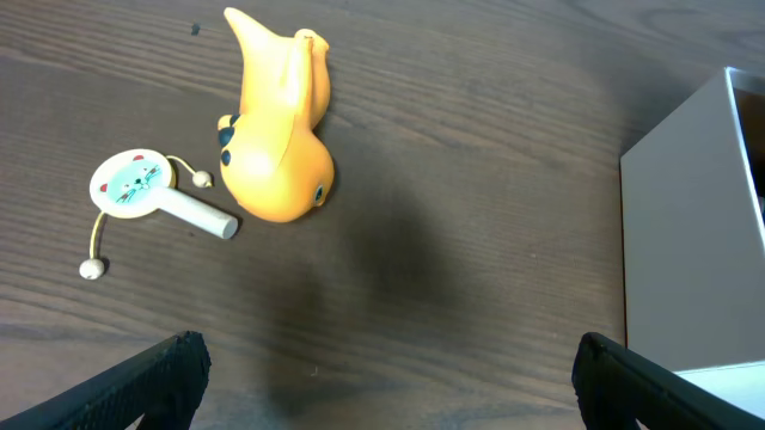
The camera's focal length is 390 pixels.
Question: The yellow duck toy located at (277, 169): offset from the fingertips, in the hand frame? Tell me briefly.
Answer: About 0.059 m left, 0.001 m up and 0.133 m forward.

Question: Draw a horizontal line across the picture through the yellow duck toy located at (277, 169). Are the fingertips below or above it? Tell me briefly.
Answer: In the picture, the fingertips are below the yellow duck toy located at (277, 169).

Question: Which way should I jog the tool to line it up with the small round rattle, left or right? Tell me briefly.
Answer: I'd say left.

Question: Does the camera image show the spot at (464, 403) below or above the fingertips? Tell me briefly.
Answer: In the camera image, the spot at (464, 403) is below the fingertips.

